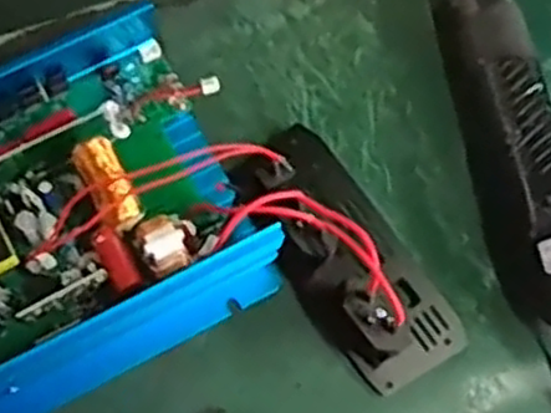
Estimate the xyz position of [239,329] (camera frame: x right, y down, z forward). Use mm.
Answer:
(-19, 63, 425)

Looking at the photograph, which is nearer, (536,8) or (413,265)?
(413,265)

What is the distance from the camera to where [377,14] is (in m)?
0.49

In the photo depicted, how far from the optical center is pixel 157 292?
14.77 inches

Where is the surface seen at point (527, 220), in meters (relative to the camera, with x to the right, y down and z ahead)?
(0.125, 0.008, 0.435)

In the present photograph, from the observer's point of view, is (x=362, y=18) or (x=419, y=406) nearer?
(x=419, y=406)

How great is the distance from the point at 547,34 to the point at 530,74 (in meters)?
0.07

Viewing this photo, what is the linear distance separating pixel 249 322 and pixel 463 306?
112 mm

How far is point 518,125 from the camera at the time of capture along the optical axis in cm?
44.7

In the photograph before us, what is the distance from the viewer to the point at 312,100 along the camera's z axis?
0.47 meters

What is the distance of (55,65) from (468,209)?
232 millimetres

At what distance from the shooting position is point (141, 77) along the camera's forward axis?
445 mm

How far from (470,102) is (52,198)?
0.23 meters

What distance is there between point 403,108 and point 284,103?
6.6 cm

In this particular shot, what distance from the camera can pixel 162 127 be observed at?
43.9 cm

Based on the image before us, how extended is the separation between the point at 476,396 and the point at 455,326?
3.6cm

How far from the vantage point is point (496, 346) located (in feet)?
1.44

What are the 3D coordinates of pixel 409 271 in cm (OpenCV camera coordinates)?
(6.9, 3.5, 44.6)

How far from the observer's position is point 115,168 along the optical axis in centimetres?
38.3

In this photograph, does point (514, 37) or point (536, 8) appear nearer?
point (514, 37)

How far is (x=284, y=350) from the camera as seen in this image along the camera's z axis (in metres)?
0.43
